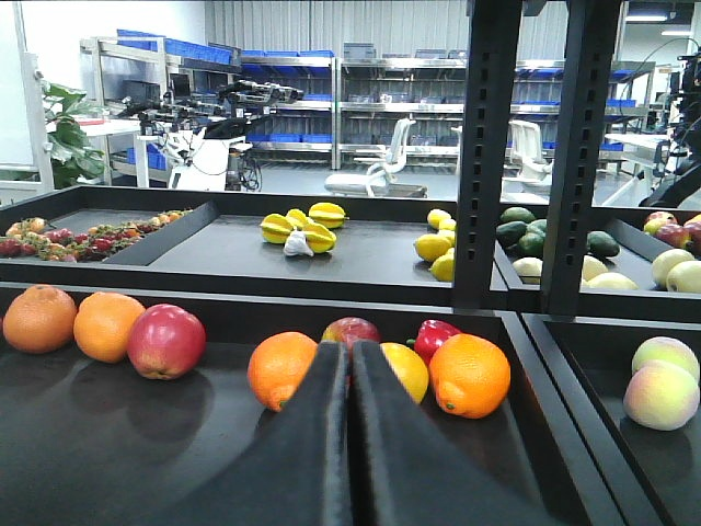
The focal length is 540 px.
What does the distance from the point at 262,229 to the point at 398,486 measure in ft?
4.198

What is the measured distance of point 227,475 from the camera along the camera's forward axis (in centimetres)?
6.8

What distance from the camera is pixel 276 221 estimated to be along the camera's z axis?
4.337 feet

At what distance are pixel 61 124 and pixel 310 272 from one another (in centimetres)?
171.8

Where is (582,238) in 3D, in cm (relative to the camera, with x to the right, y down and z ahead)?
(31.8, -0.9, 74.1)

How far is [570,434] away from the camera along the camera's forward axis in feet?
1.647

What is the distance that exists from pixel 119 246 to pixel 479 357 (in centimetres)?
89.9

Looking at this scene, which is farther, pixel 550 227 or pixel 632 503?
pixel 550 227

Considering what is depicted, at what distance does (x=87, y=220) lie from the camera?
4.917 feet

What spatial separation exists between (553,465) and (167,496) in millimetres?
353

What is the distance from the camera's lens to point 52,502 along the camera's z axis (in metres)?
0.493

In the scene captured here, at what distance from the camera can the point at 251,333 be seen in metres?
0.805

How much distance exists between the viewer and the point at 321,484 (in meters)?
0.066

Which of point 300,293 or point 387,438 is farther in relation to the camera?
point 300,293

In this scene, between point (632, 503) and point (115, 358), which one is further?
point (115, 358)

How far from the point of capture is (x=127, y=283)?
3.000 feet

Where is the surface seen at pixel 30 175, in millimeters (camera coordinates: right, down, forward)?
(-910, -199, 1570)

